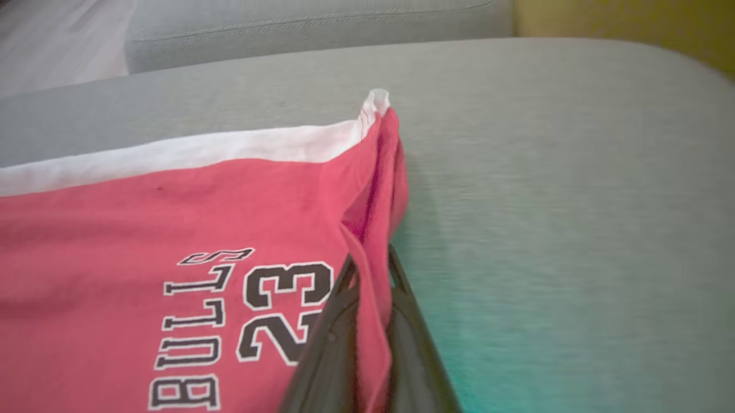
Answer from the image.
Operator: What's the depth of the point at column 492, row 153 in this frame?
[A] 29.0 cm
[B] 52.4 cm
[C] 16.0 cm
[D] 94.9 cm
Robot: C
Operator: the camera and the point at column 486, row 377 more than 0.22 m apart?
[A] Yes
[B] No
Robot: B
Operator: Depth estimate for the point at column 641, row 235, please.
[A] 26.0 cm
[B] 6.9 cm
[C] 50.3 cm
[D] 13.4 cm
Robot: D
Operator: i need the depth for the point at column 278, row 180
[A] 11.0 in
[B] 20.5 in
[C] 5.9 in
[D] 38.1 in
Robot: C
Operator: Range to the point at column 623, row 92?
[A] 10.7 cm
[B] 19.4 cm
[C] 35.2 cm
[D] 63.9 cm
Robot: B
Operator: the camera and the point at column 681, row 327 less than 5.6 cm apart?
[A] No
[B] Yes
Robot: A
